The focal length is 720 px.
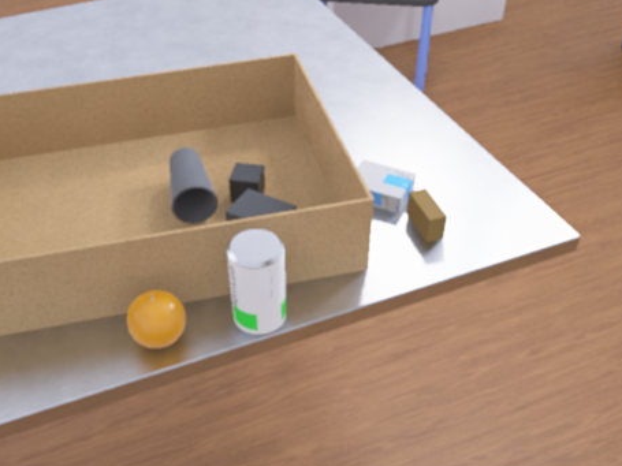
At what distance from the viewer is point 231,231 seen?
0.871 meters

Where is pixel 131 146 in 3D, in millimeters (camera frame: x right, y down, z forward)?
(-301, -145, 1191)

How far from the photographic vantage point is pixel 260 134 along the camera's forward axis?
1.217 meters

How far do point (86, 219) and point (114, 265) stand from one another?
22.2cm

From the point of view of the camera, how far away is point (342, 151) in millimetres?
988

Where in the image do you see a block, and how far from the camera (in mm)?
[246, 179], 1048 mm

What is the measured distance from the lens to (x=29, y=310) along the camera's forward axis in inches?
34.21

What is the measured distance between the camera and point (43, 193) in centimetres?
109.6

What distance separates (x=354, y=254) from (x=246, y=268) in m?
0.193

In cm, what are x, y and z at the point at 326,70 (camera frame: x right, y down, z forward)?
(2.8, -31.2, 138.7)

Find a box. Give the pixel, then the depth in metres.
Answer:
[387,185], 1.069 metres

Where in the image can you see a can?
(257, 280)

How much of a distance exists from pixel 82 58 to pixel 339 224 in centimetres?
80.3

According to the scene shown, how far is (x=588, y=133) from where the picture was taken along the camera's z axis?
244.8 cm

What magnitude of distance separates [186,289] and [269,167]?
30.6 cm

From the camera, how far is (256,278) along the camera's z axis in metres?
0.818

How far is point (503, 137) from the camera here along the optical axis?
243.2 cm
